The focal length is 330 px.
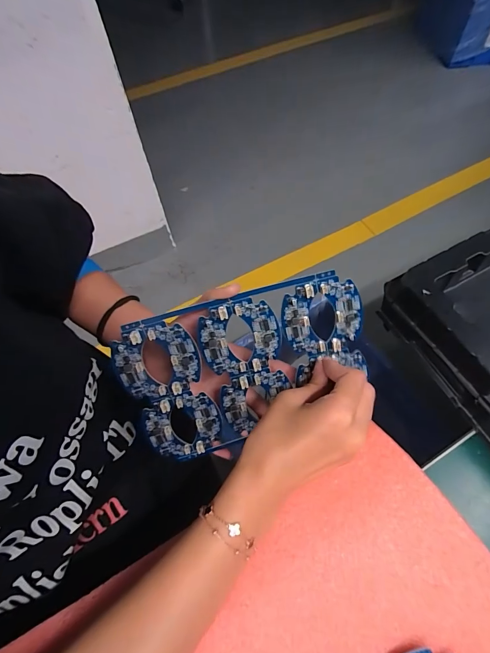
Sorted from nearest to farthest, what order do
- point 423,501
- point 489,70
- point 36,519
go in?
point 423,501, point 36,519, point 489,70

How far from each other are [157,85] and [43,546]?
2.334 m

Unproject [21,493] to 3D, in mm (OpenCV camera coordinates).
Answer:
(-139, 108, 209)

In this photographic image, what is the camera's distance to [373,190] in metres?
2.186

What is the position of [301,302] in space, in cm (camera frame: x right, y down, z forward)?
(4.8, -1.6, 26.9)

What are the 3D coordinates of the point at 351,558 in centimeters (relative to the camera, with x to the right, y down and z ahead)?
(7.3, 15.9, 20.6)

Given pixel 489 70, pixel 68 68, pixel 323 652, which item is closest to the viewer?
pixel 323 652

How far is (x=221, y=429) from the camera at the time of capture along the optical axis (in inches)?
11.85

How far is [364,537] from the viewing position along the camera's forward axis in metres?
0.211

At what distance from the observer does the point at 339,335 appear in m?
0.277

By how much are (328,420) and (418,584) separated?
12.2 cm

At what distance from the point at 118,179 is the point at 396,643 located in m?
1.155

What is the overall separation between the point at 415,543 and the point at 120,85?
1.044 m

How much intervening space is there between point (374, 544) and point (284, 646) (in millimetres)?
83

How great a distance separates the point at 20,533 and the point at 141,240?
1090 mm

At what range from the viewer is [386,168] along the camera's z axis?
2104 millimetres

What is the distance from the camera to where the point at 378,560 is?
0.667 ft

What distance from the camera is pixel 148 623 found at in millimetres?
163

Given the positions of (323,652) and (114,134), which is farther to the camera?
(114,134)

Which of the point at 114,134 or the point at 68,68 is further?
the point at 114,134

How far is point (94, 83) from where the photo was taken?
826 millimetres

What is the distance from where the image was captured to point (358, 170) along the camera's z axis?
218.1cm
